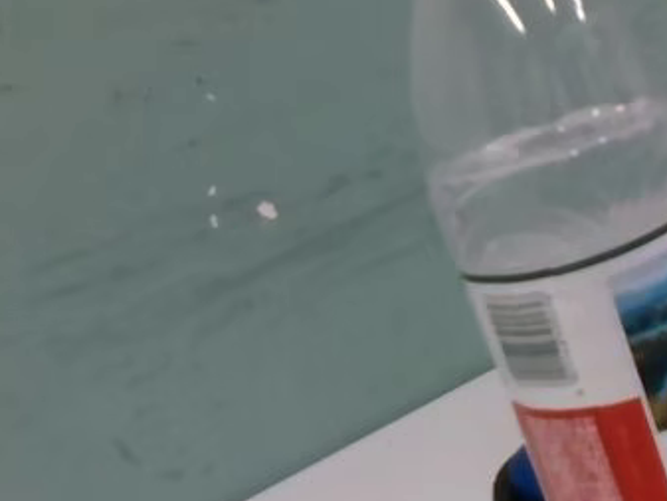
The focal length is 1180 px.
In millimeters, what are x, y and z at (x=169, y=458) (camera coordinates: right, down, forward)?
(-77, 97, 554)

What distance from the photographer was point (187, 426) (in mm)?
556

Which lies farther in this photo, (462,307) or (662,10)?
(662,10)

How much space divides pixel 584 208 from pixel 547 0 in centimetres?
4.9

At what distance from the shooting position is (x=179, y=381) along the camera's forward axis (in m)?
0.55

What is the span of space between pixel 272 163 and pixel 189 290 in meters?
0.07

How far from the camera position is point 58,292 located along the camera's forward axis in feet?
1.74

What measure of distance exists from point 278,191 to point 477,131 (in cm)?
29.0

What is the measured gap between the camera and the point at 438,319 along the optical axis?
1.996 ft

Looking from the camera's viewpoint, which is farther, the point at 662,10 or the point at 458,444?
the point at 662,10

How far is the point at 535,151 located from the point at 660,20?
1.345ft

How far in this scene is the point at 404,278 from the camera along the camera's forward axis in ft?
1.97

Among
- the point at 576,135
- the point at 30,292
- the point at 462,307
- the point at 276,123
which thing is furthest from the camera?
the point at 462,307

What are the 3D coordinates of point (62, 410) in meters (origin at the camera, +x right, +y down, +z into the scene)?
(-0.121, 0.072, 0.533)

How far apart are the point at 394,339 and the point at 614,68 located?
332 millimetres

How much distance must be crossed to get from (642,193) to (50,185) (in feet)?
1.04

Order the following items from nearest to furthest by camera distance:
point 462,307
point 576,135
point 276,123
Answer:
point 576,135 < point 276,123 < point 462,307

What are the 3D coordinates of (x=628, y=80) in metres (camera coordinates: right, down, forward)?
(0.069, -0.040, 0.281)

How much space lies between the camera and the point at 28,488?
1.735 ft

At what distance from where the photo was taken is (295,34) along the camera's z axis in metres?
0.57

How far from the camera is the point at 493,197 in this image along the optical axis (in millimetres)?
284

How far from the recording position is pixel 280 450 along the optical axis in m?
0.58

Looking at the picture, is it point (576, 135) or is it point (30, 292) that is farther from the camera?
point (30, 292)
